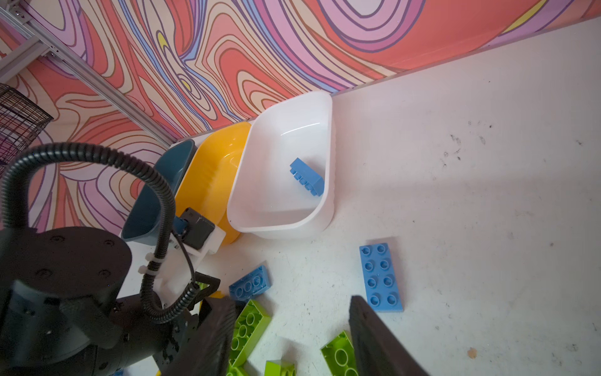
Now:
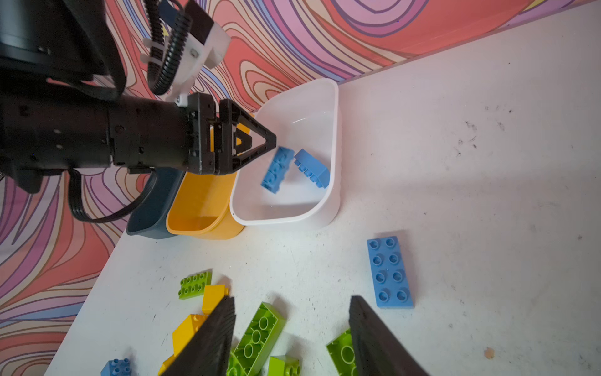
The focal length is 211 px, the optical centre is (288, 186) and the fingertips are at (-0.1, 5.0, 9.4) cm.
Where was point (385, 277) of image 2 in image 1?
[376, 282]
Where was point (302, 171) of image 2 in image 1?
[297, 179]
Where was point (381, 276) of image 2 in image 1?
[372, 281]
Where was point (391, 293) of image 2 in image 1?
[381, 297]
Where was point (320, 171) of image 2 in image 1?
[314, 180]
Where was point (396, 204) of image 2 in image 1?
[387, 212]
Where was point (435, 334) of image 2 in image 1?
[423, 336]
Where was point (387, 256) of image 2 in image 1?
[378, 262]
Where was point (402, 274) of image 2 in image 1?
[392, 279]
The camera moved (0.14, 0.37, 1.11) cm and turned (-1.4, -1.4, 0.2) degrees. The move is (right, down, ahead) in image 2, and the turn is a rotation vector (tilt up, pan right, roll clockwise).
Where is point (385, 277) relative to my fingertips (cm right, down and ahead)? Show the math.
Match in image 1: (376, 282)
Lens distortion: small
Without the rotation = (376, 282) rotated by (1.4, 1.4, -0.2) degrees = (381, 276)
Shift in x = 381 - 385 = -4 px, too small to triangulate
Estimated depth ≈ 21.5 cm
Right of the camera ≈ 10.0 cm
Down from the camera ≈ 8.6 cm
From the fingertips = (right, down, depth) - fingertips = (10.0, 8.6, 21.5) - (-0.1, 5.0, 9.4) = (10.1, 3.6, 12.1) cm
Between the fingers? no
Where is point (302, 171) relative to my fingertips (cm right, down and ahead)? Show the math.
Match in image 1: (297, 179)
Lens distortion: small
Without the rotation = (297, 179) rotated by (1.4, 1.4, -0.2) degrees = (302, 174)
Shift in y = 174 - 171 = 3 px, too small to triangulate
Estimated depth ≈ 32.7 cm
Right of the camera = (x - centre x) * depth / focal length = (302 - 288) * 32.7 / 211 = 2.2 cm
Down from the camera = (y - centre y) * depth / focal length = (171 - 186) * 32.7 / 211 = -2.3 cm
From the fingertips = (right, down, depth) - fingertips = (2.2, -2.3, 32.7) - (-0.1, 5.0, 9.4) = (2.3, -7.3, 23.3) cm
Between the fingers? no
